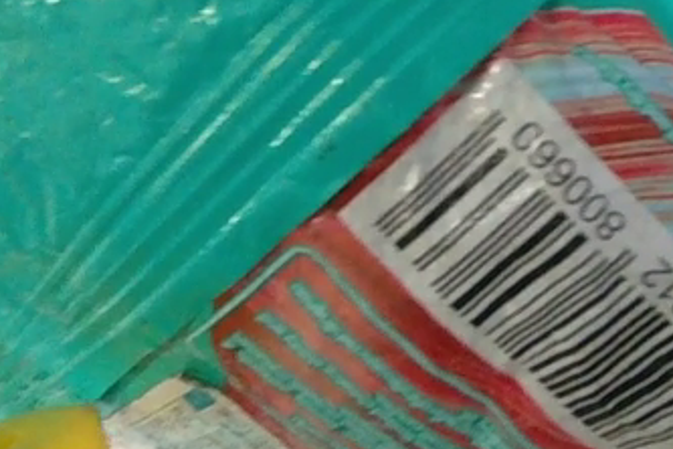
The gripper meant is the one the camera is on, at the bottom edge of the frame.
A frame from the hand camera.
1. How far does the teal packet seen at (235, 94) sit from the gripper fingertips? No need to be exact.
Close to 2 inches.
